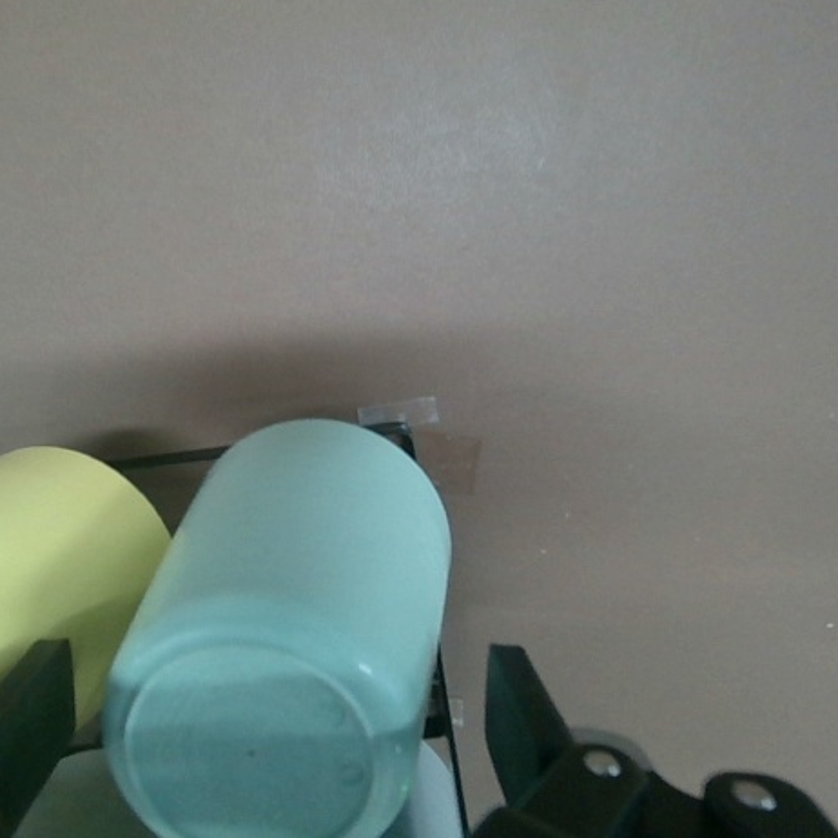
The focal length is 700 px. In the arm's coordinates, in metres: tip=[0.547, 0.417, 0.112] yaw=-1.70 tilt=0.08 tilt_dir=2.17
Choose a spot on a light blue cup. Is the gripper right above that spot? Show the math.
Light blue cup: at (271, 675)
Going straight down, the gripper lands at: (288, 661)
Error right in the image ≈ 0.002 m
Error up in the image ≈ 0.019 m
Image right, in the arm's axes = (cos(yaw), sin(yaw)) = (cos(-1.70), sin(-1.70)) = (-0.129, -0.992)
Image up, in the arm's axes = (-sin(yaw), cos(yaw)) = (0.992, -0.129)
Move = error right × image right + error up × image up = 0.002 × (-0.129, -0.992) + 0.019 × (0.992, -0.129) = (0.019, -0.004) m
New position = tip + move = (0.547, 0.417) + (0.019, -0.004) = (0.566, 0.413) m
Distance to move = √(0.019² + (-0.004)²) = 0.019 m
Lined up (within 0.02 m)? 0.019 < 0.02, so yes
